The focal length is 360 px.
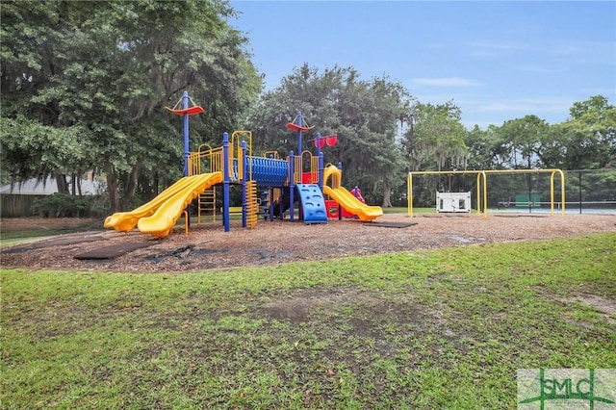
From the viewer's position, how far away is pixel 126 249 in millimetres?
7105

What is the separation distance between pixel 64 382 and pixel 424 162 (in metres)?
30.6

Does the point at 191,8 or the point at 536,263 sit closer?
the point at 536,263

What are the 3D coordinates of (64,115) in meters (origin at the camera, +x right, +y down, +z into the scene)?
(-7.73, -2.85, 11.45)

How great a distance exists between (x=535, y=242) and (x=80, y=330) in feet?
24.7

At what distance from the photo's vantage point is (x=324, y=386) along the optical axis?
2268mm

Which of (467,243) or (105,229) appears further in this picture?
(105,229)

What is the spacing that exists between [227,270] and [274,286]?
1.27m

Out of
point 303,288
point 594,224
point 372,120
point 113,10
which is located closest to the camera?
point 303,288

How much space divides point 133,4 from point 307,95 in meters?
10.3

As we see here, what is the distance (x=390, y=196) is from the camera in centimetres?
3064

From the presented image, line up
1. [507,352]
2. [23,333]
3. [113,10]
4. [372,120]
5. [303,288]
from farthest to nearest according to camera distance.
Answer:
1. [372,120]
2. [113,10]
3. [303,288]
4. [23,333]
5. [507,352]

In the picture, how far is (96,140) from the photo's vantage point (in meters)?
11.9

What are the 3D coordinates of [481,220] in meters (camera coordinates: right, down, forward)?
(5.98, 0.55, 12.44)

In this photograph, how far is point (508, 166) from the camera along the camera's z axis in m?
31.5

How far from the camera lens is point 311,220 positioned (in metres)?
11.7

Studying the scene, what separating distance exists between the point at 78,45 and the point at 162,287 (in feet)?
37.1

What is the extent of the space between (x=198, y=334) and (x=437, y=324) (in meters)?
1.99

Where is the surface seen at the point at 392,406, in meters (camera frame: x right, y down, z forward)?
(0.48, 1.16, 2.07)

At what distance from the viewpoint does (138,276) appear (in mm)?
5031

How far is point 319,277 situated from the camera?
4.59 meters

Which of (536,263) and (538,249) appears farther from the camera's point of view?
(538,249)

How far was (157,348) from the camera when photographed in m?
2.74
